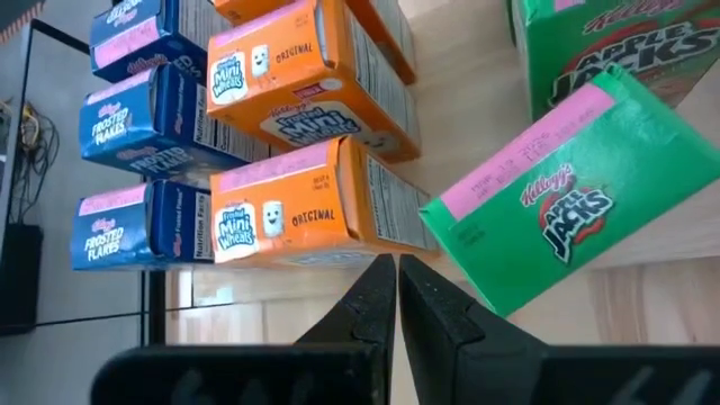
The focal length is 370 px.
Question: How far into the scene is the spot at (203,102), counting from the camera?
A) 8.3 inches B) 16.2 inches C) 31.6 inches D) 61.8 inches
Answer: A)

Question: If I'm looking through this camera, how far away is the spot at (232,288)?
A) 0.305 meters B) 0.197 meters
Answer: A)

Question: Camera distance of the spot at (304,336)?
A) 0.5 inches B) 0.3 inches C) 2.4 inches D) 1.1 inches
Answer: C)

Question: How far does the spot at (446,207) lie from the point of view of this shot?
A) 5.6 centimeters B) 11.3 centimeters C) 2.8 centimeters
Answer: B)

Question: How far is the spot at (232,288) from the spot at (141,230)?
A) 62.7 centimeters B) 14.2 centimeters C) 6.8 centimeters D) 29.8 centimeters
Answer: B)

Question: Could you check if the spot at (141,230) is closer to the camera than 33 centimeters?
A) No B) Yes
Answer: B)

